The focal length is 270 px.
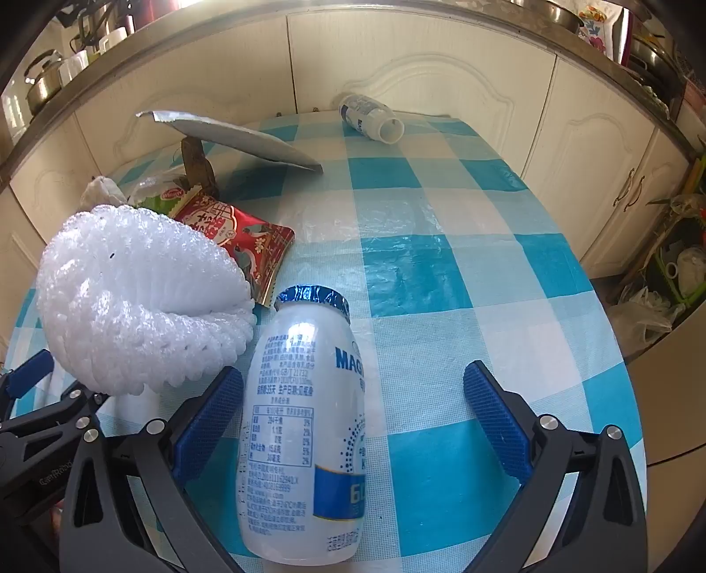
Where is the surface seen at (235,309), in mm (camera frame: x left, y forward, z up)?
(48, 101, -7)

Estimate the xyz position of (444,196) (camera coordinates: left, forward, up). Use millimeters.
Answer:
(-64, 179, 69)

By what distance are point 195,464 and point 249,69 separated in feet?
1.311

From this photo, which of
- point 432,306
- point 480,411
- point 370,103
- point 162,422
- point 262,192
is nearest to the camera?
point 162,422

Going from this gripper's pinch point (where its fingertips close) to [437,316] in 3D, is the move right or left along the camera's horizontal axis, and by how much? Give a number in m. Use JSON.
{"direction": "right", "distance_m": 0.037}

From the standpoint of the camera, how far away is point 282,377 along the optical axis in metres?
0.067

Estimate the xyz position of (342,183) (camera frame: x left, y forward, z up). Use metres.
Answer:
(0.009, 0.190, 0.080)

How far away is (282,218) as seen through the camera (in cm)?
16.6

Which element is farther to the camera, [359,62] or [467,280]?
[359,62]

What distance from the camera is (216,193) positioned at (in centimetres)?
17.9

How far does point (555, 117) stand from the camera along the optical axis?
0.292 m

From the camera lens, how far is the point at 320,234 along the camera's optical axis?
0.509 ft

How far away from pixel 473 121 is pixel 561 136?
0.190 meters

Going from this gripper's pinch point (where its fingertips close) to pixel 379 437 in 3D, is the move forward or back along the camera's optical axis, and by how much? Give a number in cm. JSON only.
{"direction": "back", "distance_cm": 4.0}

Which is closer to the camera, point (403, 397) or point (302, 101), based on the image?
point (403, 397)

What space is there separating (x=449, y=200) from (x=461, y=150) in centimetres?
10.3

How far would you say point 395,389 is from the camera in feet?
0.329

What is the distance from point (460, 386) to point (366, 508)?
0.060 meters

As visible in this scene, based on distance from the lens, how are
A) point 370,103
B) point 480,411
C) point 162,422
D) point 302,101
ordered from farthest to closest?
point 302,101 > point 370,103 > point 480,411 > point 162,422

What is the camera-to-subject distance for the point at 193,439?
0.063m

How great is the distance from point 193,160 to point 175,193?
0.025m

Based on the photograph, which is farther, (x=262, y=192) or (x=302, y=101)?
(x=302, y=101)

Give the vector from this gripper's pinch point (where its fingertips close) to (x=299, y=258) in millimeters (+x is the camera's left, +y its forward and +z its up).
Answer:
(31, 14, 55)

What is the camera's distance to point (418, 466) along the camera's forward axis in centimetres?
8.1

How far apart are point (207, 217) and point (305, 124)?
23.2cm

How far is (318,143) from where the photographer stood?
242 mm

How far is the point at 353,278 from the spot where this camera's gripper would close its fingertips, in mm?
44
